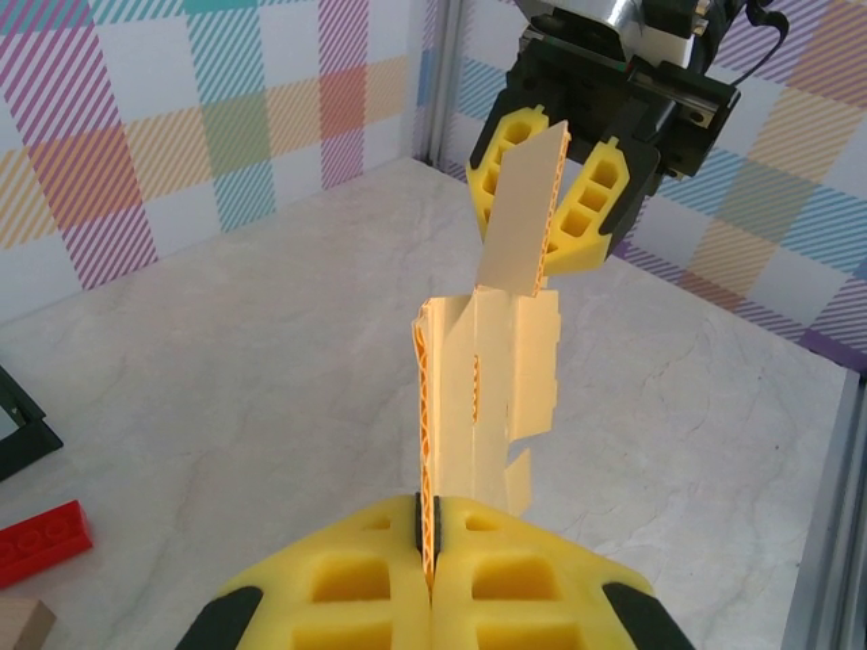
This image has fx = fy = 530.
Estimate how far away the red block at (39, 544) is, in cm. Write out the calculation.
Real size ≈ 3.7 cm
Opposite edges: (28, 518), (49, 567)
Apparent size = sqrt((49 - 28)^2 + (567 - 518)^2) = 53 px
Distance = focal length * real size / apparent size = 530 * 3.7 / 53 = 37.0 cm
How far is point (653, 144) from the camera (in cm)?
22.0
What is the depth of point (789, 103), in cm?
61.5
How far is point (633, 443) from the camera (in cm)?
51.3
